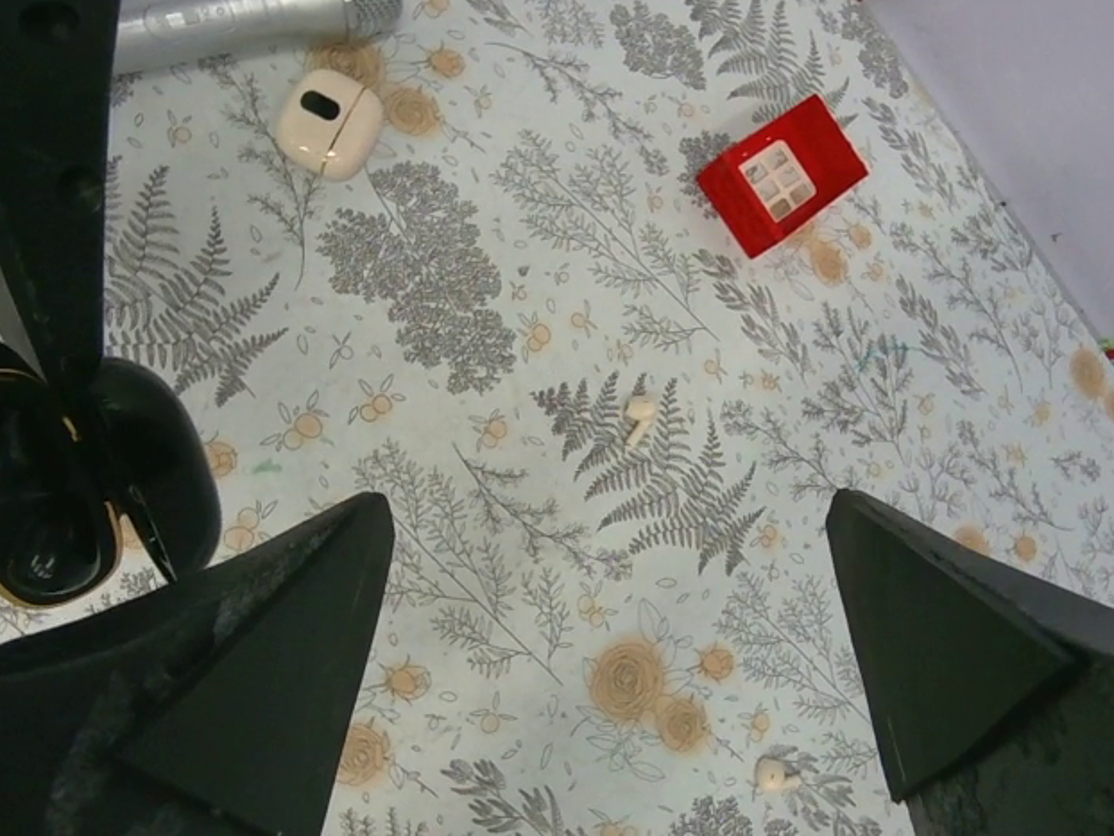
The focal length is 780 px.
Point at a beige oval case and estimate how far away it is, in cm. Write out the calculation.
Location: (334, 110)
Edge pixels: (307, 169), (352, 79)
Apparent size = sqrt((352 - 307)**2 + (169 - 79)**2) = 101 px
Actual size ~ 5.2 cm
Depth = focal length * actual size / apparent size = 780 * 5.2 / 101 = 40.2 cm
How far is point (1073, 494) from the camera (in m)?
0.580
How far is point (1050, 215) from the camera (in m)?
0.614
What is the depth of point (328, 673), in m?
0.117
